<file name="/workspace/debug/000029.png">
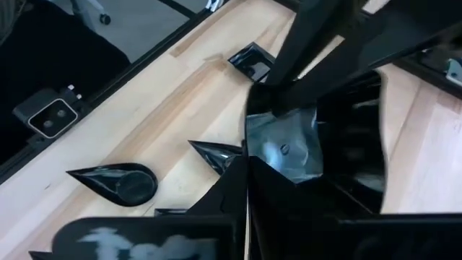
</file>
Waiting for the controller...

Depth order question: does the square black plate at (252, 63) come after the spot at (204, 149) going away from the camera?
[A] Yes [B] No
A
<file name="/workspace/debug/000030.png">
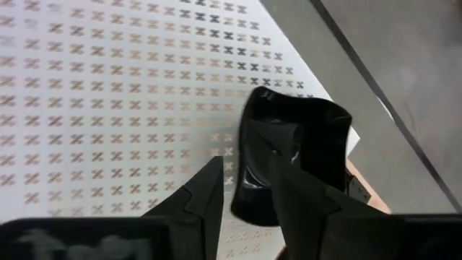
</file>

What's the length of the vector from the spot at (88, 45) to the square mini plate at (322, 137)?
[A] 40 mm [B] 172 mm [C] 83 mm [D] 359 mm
B
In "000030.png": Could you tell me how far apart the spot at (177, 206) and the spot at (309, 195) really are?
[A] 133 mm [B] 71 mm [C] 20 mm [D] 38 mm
D
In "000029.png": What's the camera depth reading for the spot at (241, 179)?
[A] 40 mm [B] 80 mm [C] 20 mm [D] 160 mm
B
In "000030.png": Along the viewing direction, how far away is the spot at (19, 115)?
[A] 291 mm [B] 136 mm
B
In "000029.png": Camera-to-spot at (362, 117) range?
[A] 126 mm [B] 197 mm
A
